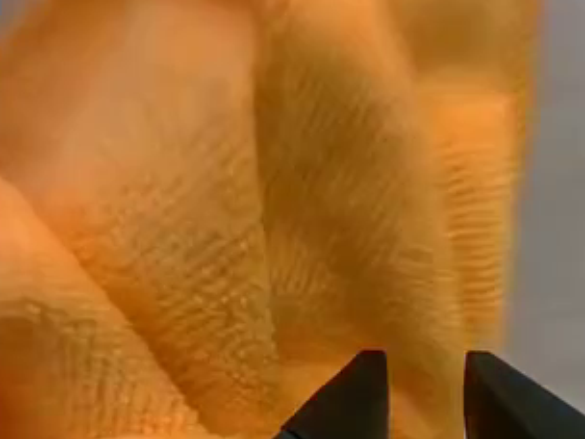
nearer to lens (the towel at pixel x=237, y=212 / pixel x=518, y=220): The towel at pixel x=237, y=212.
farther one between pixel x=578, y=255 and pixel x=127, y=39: Pixel x=578, y=255.
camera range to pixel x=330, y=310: 11.2 cm.
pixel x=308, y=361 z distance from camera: 11.3 cm.
